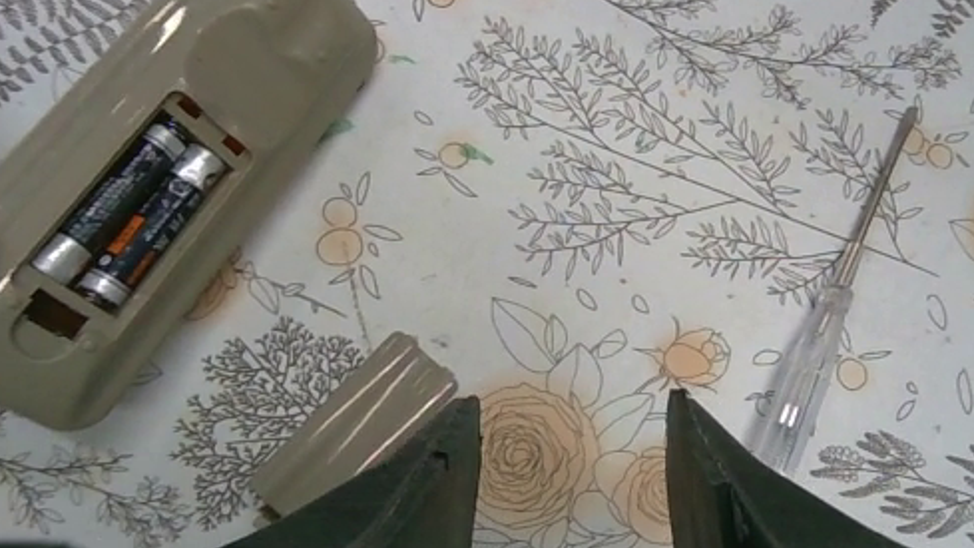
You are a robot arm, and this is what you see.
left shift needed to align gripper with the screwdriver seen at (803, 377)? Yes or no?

no

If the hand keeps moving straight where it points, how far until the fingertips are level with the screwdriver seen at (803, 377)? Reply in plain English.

Along the gripper's pointing direction, the screwdriver seen at (803, 377) lies ahead of the fingertips by 4.9cm.

